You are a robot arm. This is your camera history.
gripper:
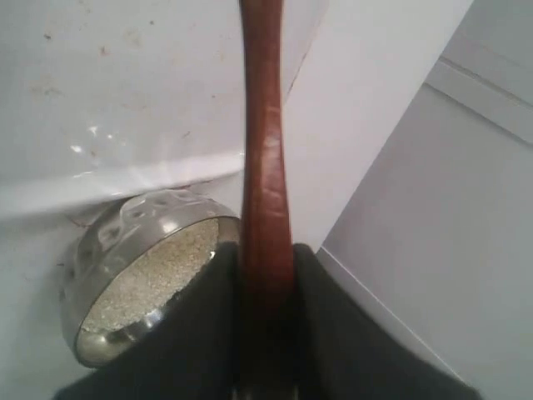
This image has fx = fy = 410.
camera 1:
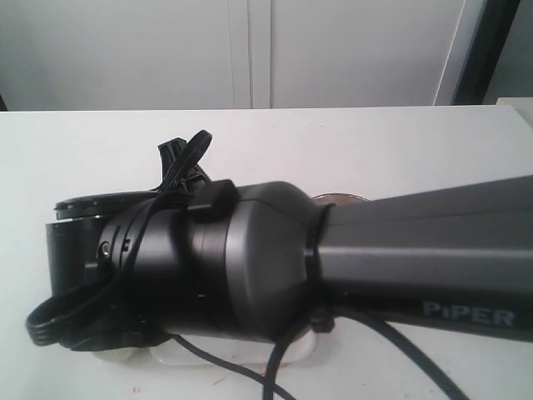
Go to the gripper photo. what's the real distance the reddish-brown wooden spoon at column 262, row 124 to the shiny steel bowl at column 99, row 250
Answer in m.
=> around 0.21 m
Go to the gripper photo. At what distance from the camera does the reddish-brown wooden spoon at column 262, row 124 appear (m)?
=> around 0.10 m
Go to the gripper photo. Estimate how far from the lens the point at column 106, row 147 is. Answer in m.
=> around 0.26 m
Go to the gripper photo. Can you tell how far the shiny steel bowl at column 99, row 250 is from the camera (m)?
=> around 0.27 m
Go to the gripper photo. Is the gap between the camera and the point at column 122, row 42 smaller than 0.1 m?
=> nope
